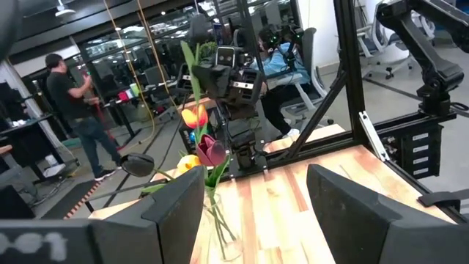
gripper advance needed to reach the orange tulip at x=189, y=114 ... 36.0 centimeters
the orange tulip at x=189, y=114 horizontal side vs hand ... left
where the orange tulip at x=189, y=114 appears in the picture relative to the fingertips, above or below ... above
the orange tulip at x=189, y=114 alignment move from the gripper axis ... left by 10.4 centimeters and down by 6.9 centimeters
